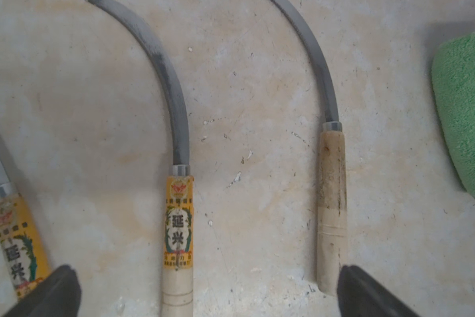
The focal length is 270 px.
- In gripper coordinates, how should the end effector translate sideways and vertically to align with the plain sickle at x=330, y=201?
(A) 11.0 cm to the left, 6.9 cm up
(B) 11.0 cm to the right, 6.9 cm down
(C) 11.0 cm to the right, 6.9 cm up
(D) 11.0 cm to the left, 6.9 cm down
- B
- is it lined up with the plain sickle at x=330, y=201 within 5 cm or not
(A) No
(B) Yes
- A
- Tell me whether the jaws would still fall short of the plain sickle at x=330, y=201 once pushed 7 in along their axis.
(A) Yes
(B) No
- B
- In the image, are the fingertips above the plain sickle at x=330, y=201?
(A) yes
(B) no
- B
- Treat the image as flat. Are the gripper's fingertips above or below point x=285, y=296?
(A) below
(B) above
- B
